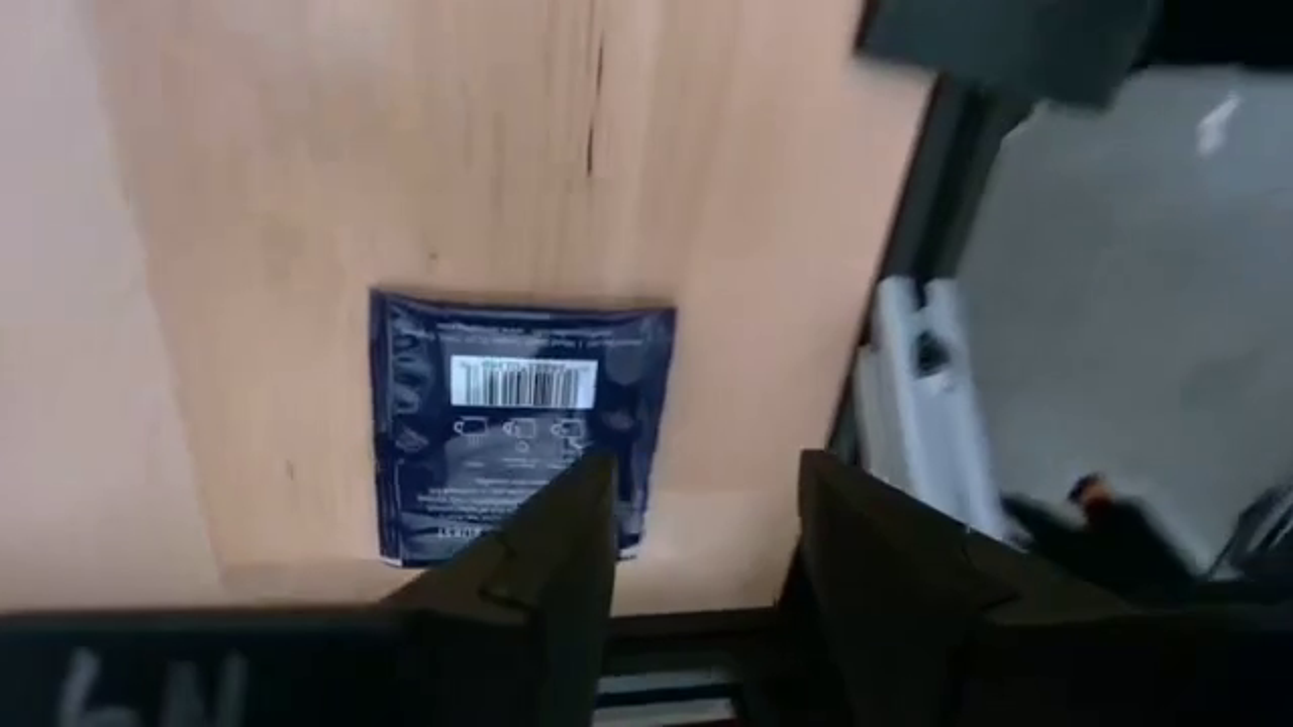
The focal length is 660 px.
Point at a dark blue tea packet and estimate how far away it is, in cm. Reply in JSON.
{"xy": [514, 386], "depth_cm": 15.0}
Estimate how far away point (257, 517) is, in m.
0.157
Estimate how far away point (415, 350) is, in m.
0.141
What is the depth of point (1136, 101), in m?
0.147
